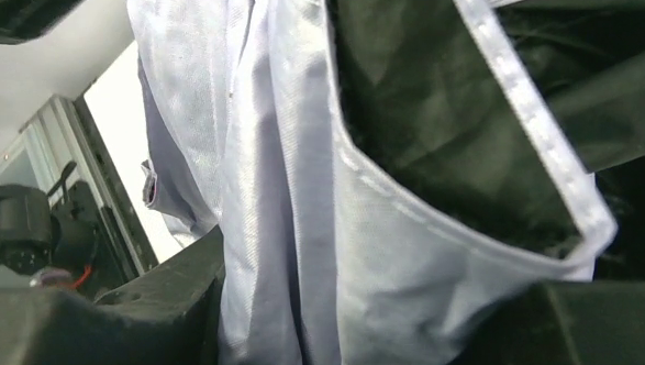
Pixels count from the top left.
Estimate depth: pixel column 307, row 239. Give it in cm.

about 7.2 centimeters

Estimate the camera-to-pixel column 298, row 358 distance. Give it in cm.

about 7.5 centimeters

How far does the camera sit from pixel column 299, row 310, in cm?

about 7.4 centimeters

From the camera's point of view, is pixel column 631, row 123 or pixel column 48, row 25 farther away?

pixel column 48, row 25

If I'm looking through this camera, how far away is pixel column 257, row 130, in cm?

about 7.3 centimeters

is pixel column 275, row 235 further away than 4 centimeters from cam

yep

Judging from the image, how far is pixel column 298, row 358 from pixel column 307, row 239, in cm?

about 1.9 centimeters

